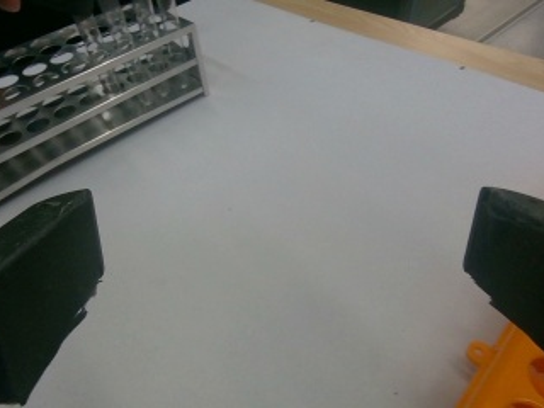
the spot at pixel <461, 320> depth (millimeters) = 209
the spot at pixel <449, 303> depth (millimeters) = 216
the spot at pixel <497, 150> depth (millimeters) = 297
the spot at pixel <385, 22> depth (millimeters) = 504
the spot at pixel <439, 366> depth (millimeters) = 194
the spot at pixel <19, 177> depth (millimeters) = 290
